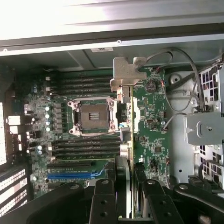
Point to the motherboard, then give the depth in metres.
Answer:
(66, 100), 0.370 metres

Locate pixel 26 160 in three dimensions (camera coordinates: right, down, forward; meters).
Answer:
(-0.174, 0.100, 0.375)

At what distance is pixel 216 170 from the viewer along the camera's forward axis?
29.6 centimetres

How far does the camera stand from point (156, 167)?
0.36 meters

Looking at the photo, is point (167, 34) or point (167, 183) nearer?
point (167, 34)

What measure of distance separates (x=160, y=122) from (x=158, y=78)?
0.278 ft

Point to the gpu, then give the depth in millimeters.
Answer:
(126, 135), 149 millimeters

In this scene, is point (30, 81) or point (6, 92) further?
point (30, 81)

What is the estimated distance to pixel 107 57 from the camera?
0.30 meters

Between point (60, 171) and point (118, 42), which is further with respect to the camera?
point (60, 171)

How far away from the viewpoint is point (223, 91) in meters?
0.28

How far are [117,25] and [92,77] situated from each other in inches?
4.64

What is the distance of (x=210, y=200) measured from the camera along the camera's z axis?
86 millimetres

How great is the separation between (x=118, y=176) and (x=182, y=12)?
36.1 centimetres

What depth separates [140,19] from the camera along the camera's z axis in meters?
0.37

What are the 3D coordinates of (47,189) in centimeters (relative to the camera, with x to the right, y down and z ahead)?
(-13.1, 15.8, 37.3)

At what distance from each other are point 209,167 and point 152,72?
0.20 m

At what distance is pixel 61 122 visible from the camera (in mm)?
367

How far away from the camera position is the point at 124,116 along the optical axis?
363mm
